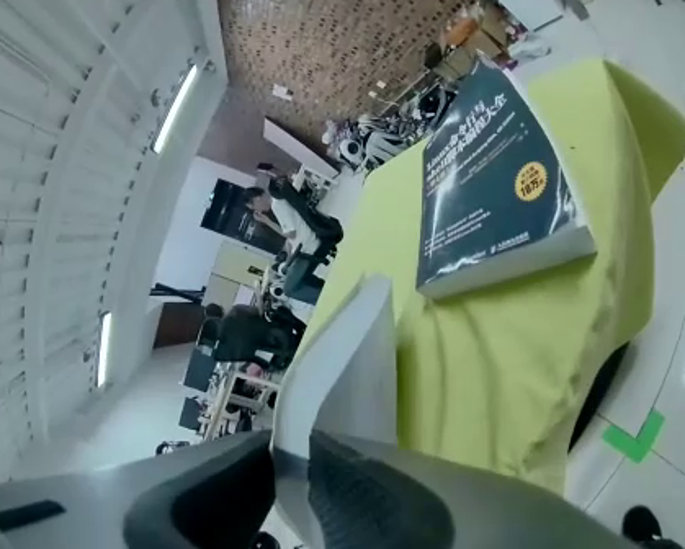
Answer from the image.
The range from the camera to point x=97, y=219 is 209.3 cm.
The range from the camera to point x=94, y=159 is 171.1 cm.
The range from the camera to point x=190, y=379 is 278.6 cm.
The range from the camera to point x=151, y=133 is 260.4 cm.
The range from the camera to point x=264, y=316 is 216.4 cm.
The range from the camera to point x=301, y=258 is 215.4 cm.
